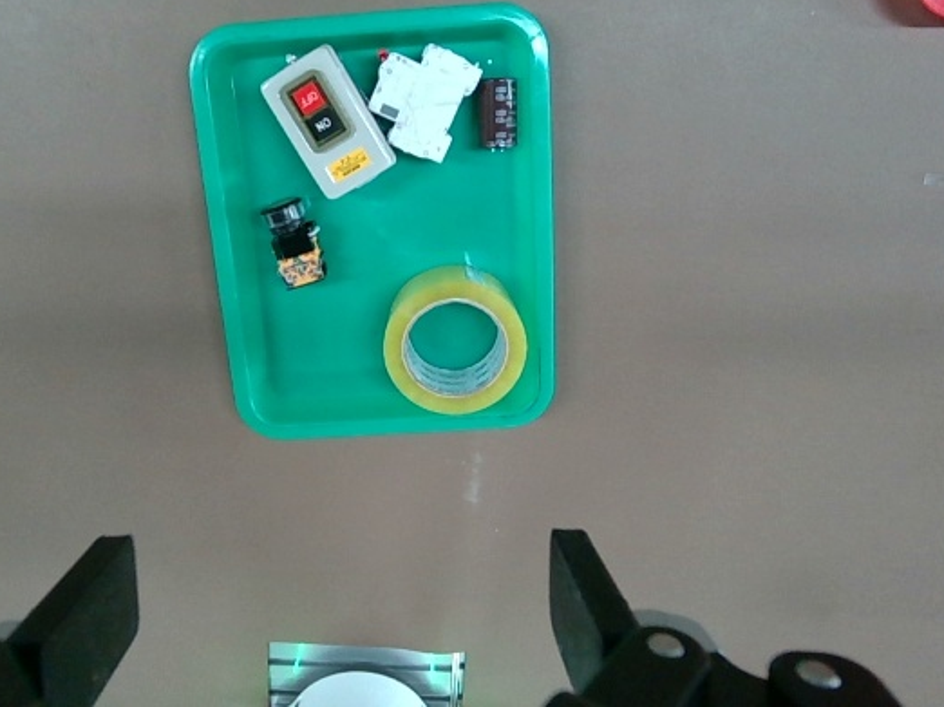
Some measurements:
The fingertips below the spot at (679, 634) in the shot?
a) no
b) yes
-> a
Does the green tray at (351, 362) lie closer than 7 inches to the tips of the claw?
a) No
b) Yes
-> a
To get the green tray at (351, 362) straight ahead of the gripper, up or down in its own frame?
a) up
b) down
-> b
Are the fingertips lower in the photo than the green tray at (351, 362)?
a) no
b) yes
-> b
